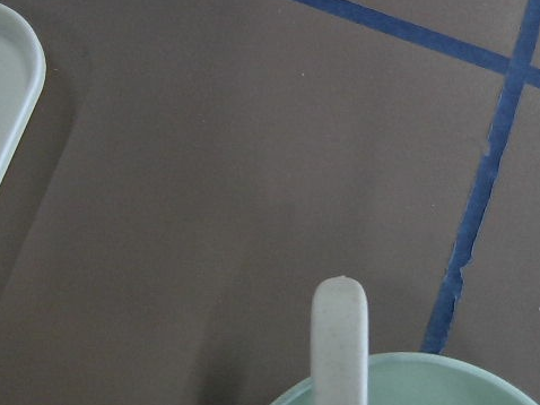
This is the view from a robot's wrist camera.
**Estimate the camera's range to the handle at x=340, y=367. I need it in centimetres. Leave out the unit.**
14.9

**What's the distance from my viewpoint to the surface at x=456, y=372? I need it in centimetres. Leave out the unit.**
18.9

**Taking depth into account, what's the distance between the surface at x=232, y=324 and the handle at x=340, y=367? I need it in centimetres. Leave out the unit.**
9.1

**Which is closest to the camera between the surface at x=381, y=91 and the surface at x=297, y=389?**
surface at x=297, y=389

**From this vantage point, how far off is the surface at x=232, y=324? I need it in centimetres. Leave out the unit.**
23.2

**What's the spatial distance between the surface at x=297, y=389 and the surface at x=438, y=291? I need it in centimetres. Leave out the unit.**
8.0

**distance from camera to the surface at x=534, y=284? I need it in centimetres. Leave out the unit.**
23.2

